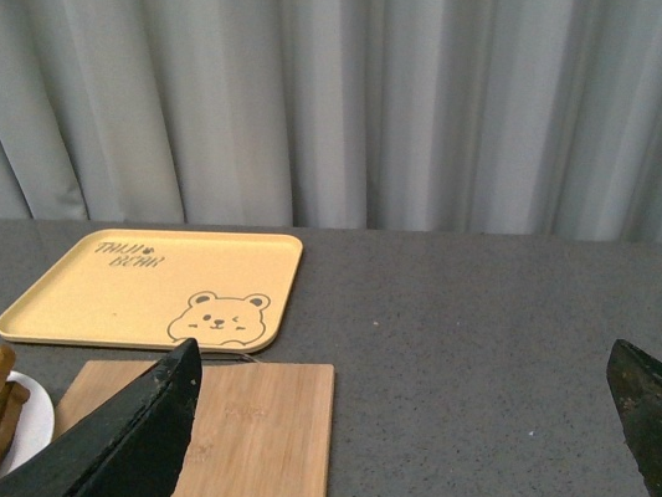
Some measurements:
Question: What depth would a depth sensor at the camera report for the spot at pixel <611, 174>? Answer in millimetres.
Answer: 646 millimeters

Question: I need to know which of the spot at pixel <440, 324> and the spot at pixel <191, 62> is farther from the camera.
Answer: the spot at pixel <191, 62>

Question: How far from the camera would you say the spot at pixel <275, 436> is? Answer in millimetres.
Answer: 399 millimeters

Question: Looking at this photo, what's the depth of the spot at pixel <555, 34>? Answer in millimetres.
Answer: 569 millimeters

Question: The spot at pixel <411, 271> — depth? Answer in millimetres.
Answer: 624 millimeters

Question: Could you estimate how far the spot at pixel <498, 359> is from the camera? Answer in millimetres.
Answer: 484 millimeters

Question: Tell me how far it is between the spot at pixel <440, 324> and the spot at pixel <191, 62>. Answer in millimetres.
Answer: 445 millimeters

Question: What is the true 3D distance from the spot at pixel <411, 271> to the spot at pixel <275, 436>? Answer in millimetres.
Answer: 295 millimeters

